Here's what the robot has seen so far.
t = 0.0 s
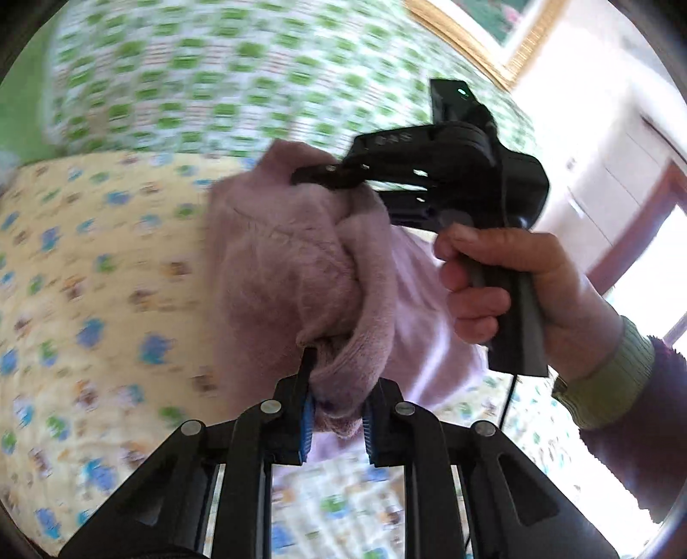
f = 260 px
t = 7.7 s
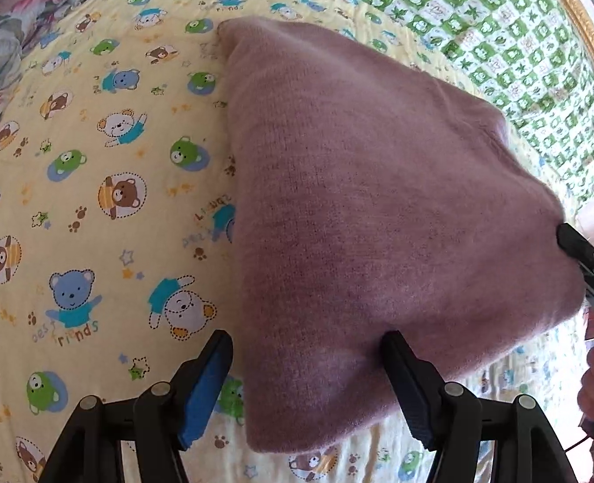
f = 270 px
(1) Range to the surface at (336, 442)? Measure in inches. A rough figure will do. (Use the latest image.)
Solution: 4 inches
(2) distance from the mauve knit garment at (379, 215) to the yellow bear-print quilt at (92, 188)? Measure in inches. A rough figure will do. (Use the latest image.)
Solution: 6 inches
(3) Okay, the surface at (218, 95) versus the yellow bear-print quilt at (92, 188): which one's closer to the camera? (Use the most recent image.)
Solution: the yellow bear-print quilt at (92, 188)
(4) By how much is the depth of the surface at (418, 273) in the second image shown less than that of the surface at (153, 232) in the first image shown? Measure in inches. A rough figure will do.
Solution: 4 inches
